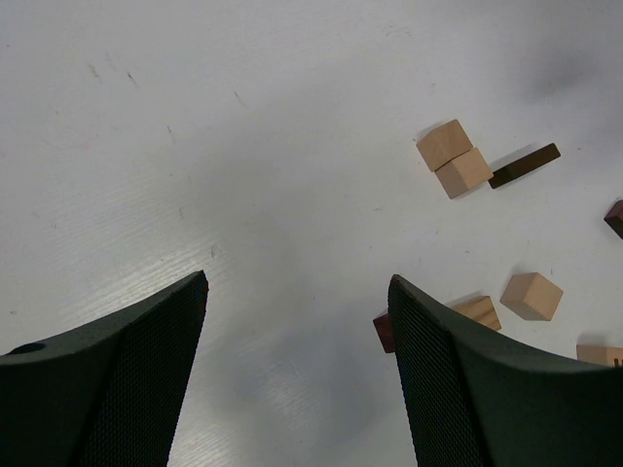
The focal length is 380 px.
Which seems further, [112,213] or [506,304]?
[506,304]

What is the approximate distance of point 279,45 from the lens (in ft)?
1.121

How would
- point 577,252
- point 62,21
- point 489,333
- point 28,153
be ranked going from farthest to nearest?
1. point 577,252
2. point 62,21
3. point 28,153
4. point 489,333

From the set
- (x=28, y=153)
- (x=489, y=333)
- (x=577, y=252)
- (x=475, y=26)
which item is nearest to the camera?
(x=489, y=333)

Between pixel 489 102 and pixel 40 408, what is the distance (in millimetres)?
416

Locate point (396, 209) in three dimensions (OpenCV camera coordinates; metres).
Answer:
(0.076, -0.023, 0.334)

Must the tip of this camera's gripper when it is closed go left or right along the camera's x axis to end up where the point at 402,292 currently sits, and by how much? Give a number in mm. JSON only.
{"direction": "right", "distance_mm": 37}

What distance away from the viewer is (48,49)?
0.301 meters

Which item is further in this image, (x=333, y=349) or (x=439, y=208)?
(x=439, y=208)

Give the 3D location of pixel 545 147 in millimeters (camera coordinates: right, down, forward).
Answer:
(213, -80, 341)

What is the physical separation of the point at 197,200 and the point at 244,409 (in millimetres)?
163

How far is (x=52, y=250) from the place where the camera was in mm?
275

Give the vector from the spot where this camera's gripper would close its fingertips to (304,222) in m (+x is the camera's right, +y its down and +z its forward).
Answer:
(0.001, -0.029, 0.166)

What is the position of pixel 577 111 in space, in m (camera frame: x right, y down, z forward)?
(0.280, -0.131, 0.394)

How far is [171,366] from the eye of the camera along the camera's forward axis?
115 mm

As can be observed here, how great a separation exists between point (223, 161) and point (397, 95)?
0.571 ft

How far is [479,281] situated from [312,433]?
191 mm

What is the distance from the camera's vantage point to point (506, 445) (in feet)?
0.205

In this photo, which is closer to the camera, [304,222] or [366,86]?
[304,222]

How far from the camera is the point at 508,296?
0.331 m

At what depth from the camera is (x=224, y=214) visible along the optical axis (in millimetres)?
304

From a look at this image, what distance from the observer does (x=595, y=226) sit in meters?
0.372

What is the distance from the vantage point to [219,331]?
0.287 meters

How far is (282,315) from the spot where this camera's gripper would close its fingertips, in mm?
157

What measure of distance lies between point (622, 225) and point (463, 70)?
21.6 centimetres

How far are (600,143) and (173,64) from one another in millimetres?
426

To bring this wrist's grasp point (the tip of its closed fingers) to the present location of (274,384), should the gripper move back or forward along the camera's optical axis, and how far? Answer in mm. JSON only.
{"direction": "forward", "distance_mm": 139}
